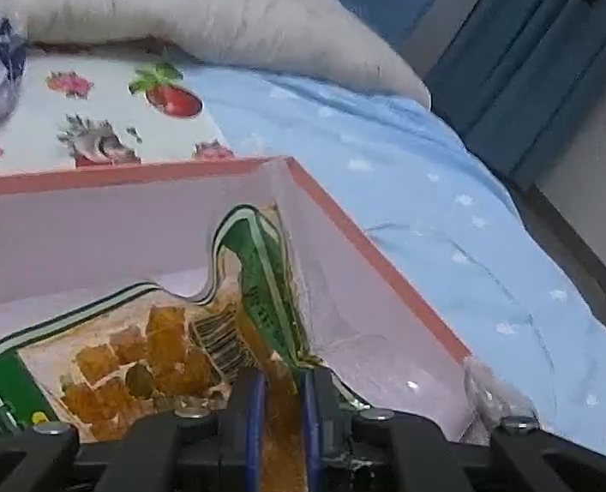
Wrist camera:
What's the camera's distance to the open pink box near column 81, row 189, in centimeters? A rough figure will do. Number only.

41

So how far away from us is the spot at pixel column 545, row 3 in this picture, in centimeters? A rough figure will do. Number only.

218

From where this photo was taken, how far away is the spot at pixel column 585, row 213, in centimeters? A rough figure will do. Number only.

234

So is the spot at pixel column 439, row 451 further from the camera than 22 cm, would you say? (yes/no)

no

